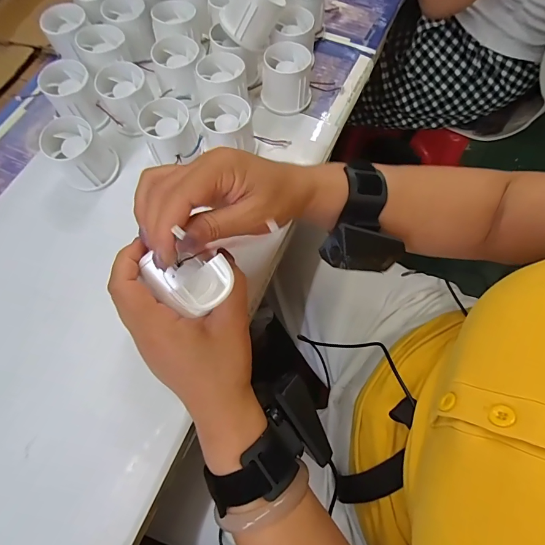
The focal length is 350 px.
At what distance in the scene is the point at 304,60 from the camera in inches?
14.99

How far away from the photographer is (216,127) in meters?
0.354

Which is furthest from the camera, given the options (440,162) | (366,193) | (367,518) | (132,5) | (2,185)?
(440,162)

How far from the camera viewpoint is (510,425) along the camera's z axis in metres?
0.184

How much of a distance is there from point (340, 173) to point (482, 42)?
54.2 cm

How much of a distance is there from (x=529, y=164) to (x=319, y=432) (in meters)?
1.485

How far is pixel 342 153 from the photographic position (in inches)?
38.51

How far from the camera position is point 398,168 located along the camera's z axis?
30.5 centimetres

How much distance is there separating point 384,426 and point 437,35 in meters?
0.674

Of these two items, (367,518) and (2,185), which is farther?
(2,185)

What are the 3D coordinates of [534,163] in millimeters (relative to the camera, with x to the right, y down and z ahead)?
(976, -406, 1297)

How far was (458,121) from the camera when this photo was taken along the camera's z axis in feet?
2.320

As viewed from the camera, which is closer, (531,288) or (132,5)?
(531,288)

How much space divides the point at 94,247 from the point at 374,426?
0.329 metres

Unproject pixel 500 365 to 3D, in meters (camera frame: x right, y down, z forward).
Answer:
(0.136, 0.056, 0.208)

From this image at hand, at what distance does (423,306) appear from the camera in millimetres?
441

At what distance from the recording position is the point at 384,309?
1.435ft

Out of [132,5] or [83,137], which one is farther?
[132,5]

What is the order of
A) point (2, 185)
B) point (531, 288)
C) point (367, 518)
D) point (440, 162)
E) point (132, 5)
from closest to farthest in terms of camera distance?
1. point (531, 288)
2. point (367, 518)
3. point (2, 185)
4. point (132, 5)
5. point (440, 162)

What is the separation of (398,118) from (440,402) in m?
0.655

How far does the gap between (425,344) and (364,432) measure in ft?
0.354

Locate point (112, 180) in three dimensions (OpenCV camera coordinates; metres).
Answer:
(-0.171, -0.098, 0.372)

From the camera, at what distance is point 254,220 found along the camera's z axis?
0.232m
